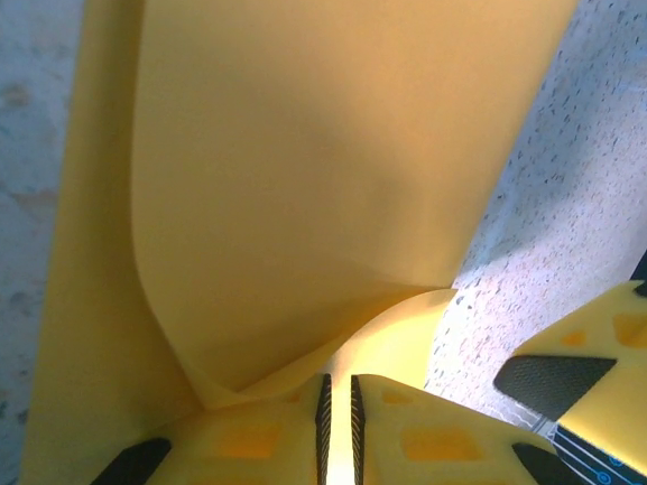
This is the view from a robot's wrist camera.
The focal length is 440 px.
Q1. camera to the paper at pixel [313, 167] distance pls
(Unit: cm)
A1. 6.6 cm from the camera.

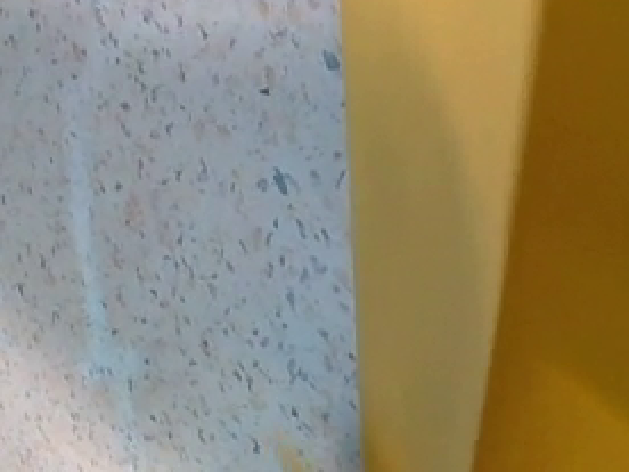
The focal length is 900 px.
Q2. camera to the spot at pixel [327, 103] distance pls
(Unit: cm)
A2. 15.0 cm from the camera.

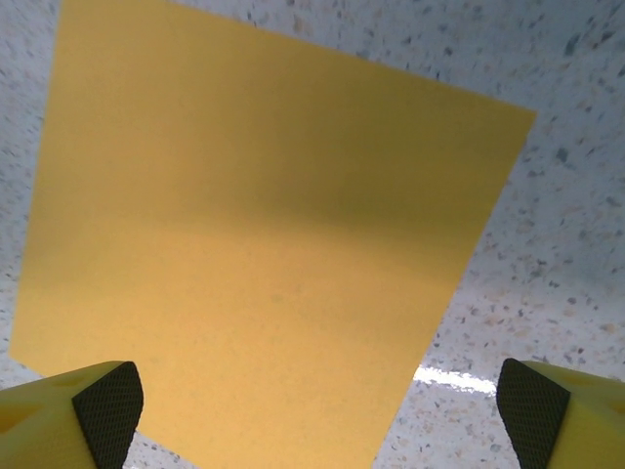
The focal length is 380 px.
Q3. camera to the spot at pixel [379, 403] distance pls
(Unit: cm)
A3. 14.9 cm from the camera.

